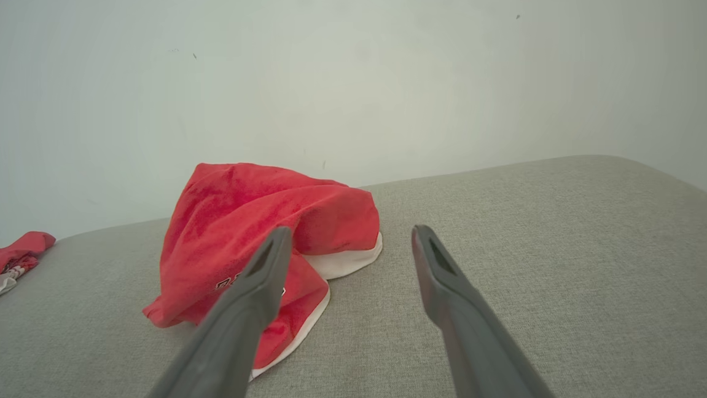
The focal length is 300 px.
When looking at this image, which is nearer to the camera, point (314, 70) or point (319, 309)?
point (319, 309)

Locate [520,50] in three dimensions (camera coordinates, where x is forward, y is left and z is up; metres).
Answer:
(0.530, -0.289, 0.255)

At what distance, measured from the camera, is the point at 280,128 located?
0.621 metres

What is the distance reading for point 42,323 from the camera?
0.306 metres

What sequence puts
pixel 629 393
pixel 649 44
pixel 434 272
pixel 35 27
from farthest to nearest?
pixel 35 27 > pixel 649 44 > pixel 629 393 > pixel 434 272

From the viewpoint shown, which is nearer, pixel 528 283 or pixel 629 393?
pixel 629 393

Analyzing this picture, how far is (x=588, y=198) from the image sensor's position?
32.1 cm

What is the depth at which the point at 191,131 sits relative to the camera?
63.9cm

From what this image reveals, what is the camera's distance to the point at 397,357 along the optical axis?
0.196 meters

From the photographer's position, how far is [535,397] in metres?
0.052

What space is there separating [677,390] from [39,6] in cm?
99.6

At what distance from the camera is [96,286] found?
0.345m

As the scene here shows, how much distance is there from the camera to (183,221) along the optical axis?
0.752ft

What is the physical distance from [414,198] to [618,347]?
0.846 ft

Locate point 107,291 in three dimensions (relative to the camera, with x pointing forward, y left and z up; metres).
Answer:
(0.332, 0.278, -0.104)

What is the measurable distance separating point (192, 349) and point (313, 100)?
57.7cm

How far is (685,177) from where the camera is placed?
22.24 inches

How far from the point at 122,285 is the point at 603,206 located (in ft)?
1.743

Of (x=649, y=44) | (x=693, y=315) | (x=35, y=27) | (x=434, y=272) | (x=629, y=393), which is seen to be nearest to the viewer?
(x=434, y=272)

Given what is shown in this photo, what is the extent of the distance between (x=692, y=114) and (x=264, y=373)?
81.4 centimetres

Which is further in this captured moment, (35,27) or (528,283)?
(35,27)

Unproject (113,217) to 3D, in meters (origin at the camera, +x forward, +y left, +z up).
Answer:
(0.741, 0.587, -0.045)

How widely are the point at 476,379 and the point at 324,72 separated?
1.924 ft
